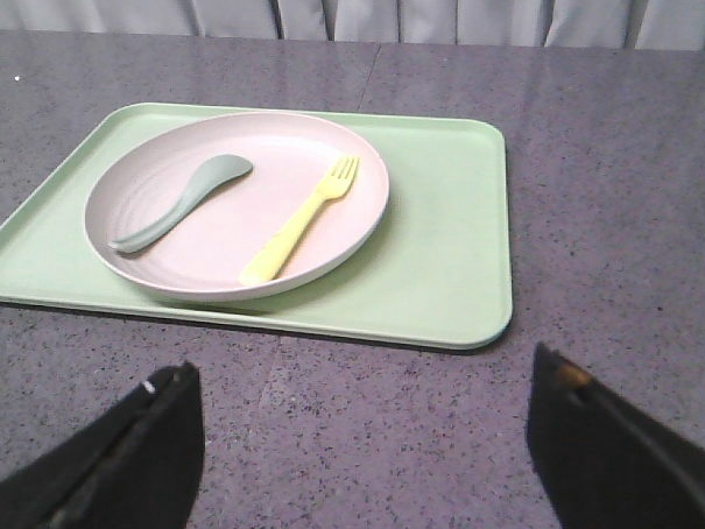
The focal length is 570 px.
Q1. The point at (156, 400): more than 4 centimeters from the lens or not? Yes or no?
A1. yes

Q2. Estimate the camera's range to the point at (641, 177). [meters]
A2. about 0.474 meters

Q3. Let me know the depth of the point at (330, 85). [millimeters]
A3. about 621 millimeters

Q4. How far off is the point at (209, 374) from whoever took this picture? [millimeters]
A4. about 346 millimeters

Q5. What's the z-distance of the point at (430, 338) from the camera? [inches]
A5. about 13.5 inches

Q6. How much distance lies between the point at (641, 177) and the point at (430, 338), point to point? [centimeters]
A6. about 25.9 centimeters

